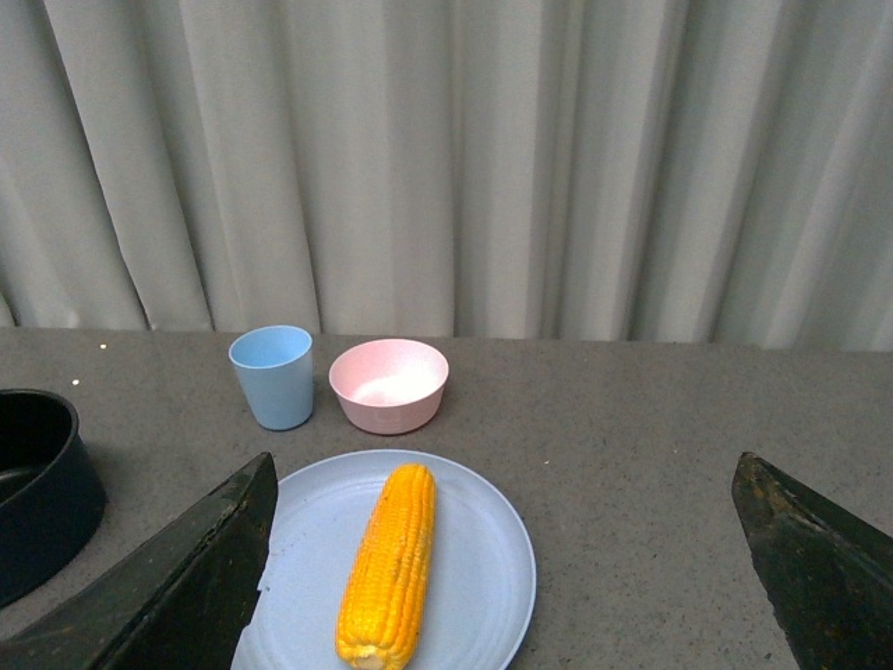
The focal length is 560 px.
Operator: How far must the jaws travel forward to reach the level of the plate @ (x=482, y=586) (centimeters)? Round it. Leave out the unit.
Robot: 17
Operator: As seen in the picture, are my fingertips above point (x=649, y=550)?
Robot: yes
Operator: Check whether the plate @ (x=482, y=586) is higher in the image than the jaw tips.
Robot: no
